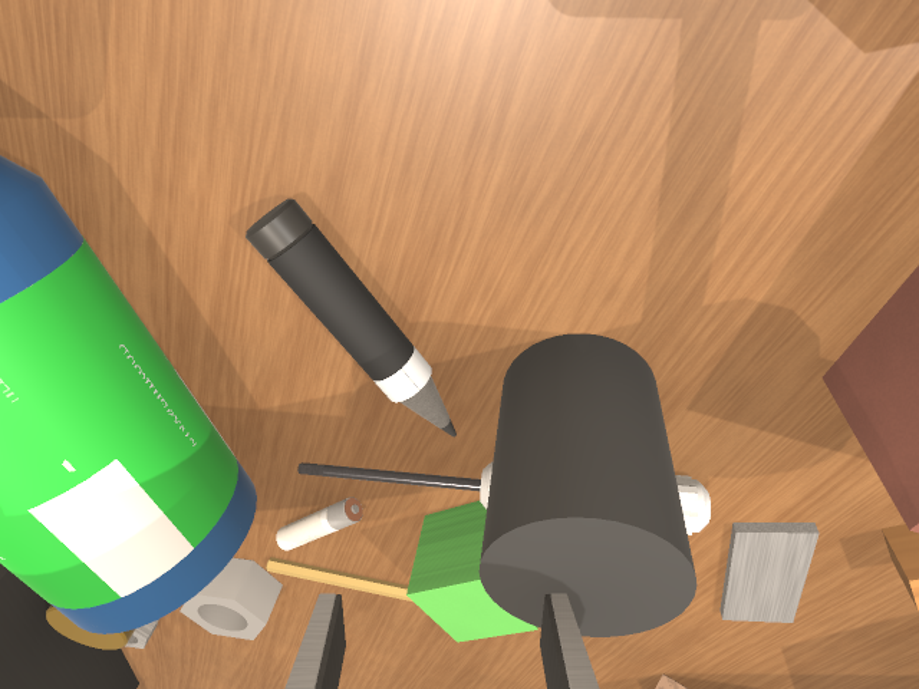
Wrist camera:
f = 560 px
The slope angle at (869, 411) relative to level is 90 degrees.
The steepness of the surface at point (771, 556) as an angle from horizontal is 0 degrees.
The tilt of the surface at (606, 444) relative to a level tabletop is 90 degrees.
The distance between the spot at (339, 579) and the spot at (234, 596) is 48 millimeters.
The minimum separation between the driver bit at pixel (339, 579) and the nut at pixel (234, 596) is 8 millimeters.
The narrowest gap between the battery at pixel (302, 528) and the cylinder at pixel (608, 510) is 81 millimeters.
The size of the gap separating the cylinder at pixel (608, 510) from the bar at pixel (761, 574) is 59 millimeters.
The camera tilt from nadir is 38 degrees.
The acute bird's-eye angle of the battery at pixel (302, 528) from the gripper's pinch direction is 40 degrees.
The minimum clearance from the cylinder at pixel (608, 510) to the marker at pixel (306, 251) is 17 millimeters.
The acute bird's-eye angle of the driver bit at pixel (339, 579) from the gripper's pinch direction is 6 degrees.
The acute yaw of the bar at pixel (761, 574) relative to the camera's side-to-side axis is 79 degrees.
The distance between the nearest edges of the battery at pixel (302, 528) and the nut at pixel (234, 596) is 39 millimeters.
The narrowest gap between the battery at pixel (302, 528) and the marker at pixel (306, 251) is 65 millimeters.
